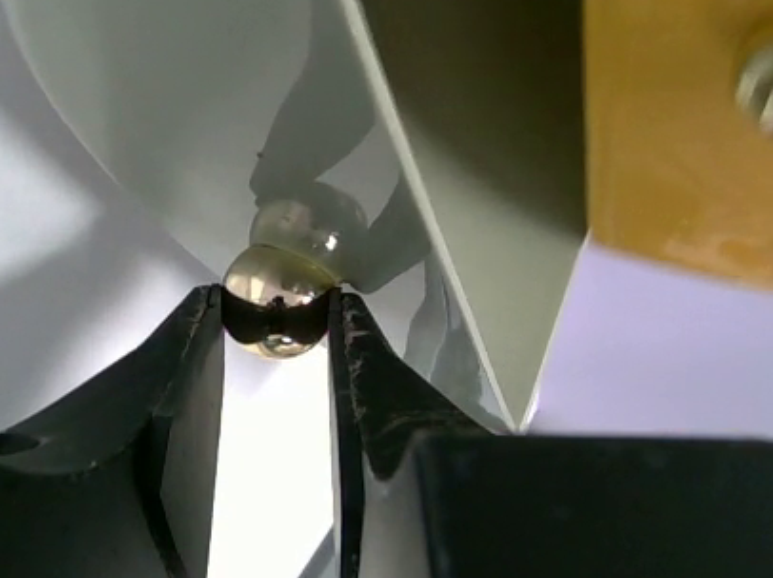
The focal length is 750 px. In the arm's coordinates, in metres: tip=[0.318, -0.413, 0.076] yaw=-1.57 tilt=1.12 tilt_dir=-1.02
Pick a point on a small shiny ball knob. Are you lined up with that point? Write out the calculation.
Small shiny ball knob: pixel (273, 278)
Spot straight below the gripper: (278, 306)
Error right in the image ~ -0.005 m
Error up in the image ~ 0.009 m
Image right, in the arm's axes = (cos(yaw), sin(yaw)) = (cos(-1.57), sin(-1.57)) = (0.001, -1.000)
Image up, in the arm's axes = (-sin(yaw), cos(yaw)) = (1.000, 0.001)
Move = error right * image right + error up * image up = -0.005 * (0.001, -1.000) + 0.009 * (1.000, 0.001) = (0.009, 0.005) m
Goal = tip + move = (0.318, -0.413) + (0.009, 0.005) = (0.327, -0.408) m
Length of the move = sqrt(0.009**2 + 0.005**2) = 0.010 m
Lined up (within 0.02 m)? 0.010 < 0.02, so yes
